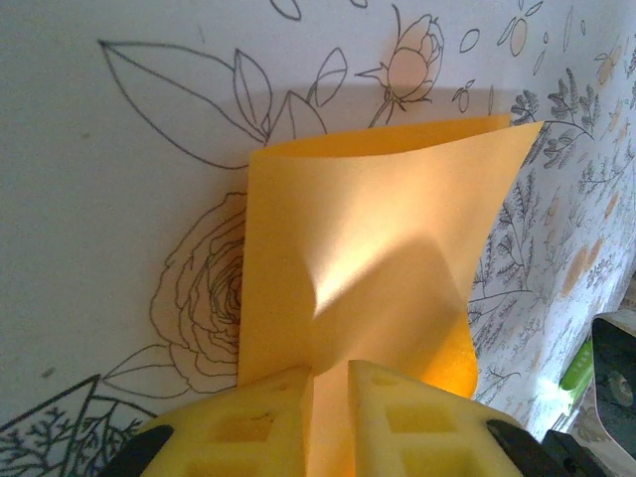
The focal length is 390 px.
1. Robot, how far are your fingertips from the sheet at pixel (368,257)?
roughly 0.032 metres
